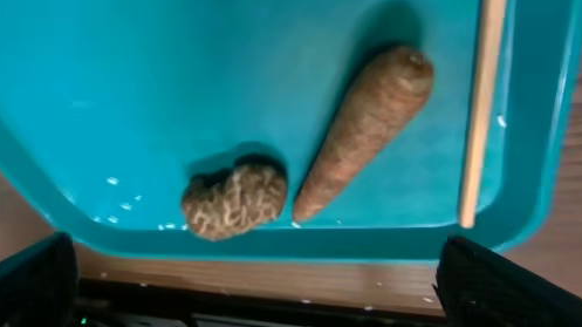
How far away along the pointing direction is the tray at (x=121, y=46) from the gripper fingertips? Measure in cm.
10.5
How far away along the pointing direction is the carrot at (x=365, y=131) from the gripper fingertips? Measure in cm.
5.8
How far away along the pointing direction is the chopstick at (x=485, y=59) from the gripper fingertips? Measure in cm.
6.8
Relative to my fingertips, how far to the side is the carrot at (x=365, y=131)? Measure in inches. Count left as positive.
-1.6
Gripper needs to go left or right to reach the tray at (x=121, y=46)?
left
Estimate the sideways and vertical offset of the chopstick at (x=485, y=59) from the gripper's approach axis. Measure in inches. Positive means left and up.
(-3.4, 1.2)
